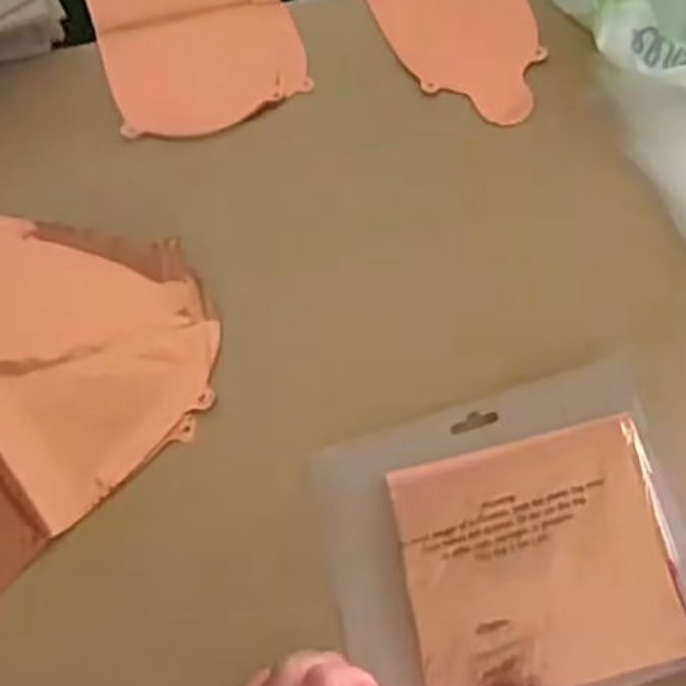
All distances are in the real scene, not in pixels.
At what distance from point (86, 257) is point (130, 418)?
0.118 meters

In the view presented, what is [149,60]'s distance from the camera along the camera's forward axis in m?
0.637

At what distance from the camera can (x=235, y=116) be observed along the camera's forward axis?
2.003 ft

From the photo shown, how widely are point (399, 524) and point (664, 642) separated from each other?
14.8cm

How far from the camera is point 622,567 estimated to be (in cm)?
43.9

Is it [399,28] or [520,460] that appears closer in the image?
[520,460]

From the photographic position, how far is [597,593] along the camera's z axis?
0.438 m

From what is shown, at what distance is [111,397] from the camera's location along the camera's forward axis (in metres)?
0.523

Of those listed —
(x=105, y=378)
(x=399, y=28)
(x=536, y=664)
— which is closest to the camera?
(x=536, y=664)

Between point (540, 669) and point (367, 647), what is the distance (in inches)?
3.46

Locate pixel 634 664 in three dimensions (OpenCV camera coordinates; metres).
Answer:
(0.148, 0.160, 0.427)

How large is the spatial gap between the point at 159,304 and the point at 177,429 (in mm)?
85

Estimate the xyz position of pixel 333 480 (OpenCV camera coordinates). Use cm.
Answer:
(-0.2, 7.4, 48.9)

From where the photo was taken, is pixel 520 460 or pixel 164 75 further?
pixel 164 75

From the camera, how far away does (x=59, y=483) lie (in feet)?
1.653

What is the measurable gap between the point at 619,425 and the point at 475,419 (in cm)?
8.2

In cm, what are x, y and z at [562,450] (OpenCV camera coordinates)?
(12.5, 5.9, 46.6)

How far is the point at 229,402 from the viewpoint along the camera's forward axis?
0.513 metres

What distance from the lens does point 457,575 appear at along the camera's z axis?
45.0 cm

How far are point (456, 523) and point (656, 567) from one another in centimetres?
10.8

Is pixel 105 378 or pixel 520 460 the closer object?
pixel 520 460

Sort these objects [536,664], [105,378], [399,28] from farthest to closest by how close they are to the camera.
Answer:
[399,28], [105,378], [536,664]

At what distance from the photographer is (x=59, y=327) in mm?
547
